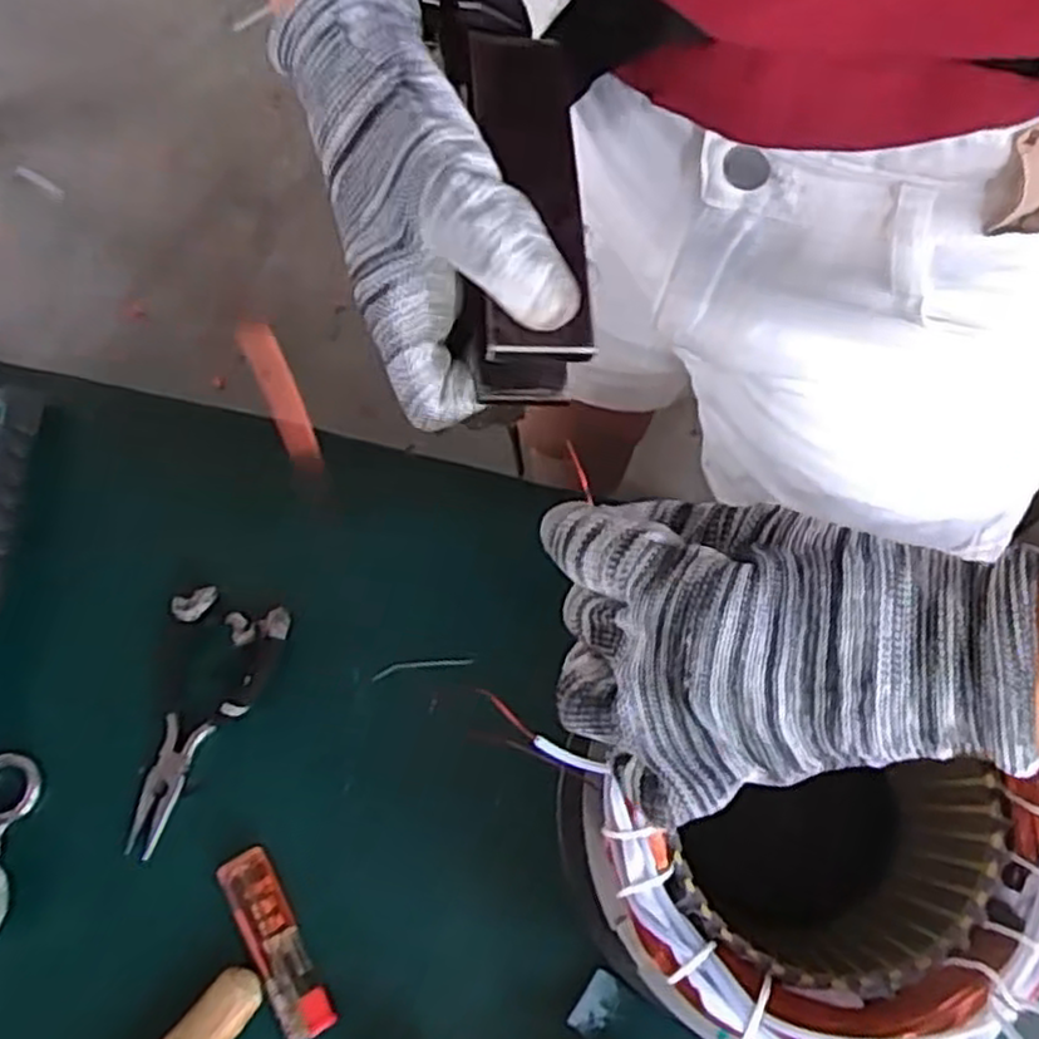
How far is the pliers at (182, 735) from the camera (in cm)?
43.6
